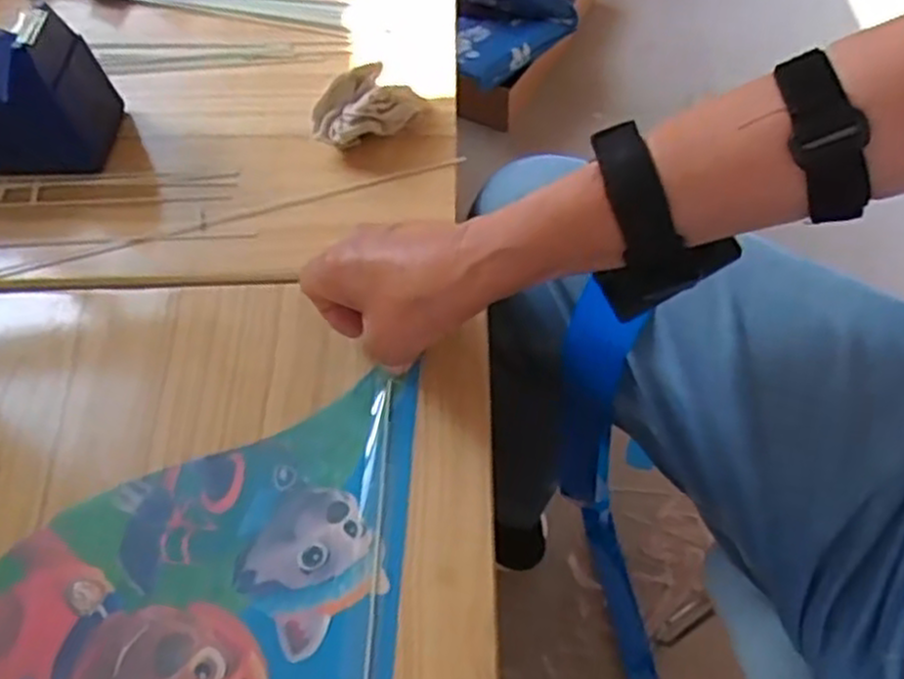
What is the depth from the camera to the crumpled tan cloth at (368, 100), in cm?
53.9
